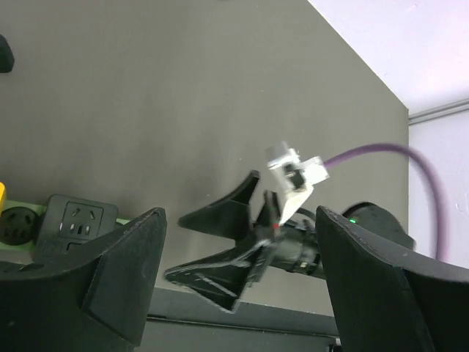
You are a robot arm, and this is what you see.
How far is the yellow plug laterally from where the fingertips are? In metres, please. Number only. Count left as positive.
0.204
Forward distance along the gripper's axis, fingertips to the yellow plug? In metres, please. Number only.
0.066
